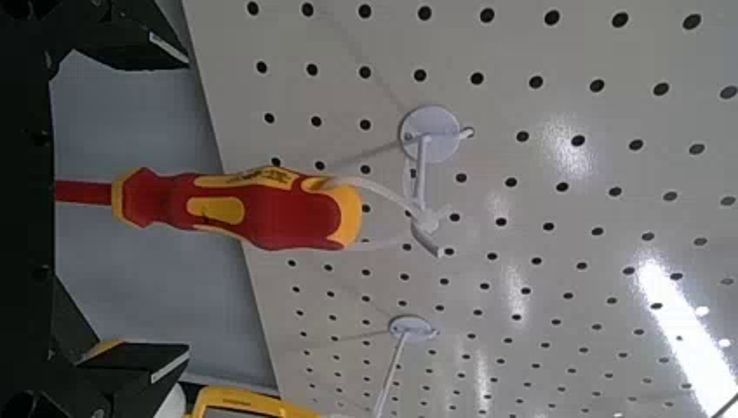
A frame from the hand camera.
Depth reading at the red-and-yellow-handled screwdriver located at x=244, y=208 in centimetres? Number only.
14
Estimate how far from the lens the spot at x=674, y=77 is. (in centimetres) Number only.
18
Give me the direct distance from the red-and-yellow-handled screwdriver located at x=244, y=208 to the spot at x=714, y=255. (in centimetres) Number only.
27
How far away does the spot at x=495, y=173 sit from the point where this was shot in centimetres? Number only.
22
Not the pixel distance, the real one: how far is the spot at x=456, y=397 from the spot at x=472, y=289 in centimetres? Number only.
15
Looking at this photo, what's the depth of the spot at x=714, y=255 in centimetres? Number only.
23
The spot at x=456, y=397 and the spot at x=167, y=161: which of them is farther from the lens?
spot at x=456, y=397
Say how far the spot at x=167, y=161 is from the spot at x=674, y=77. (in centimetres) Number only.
32
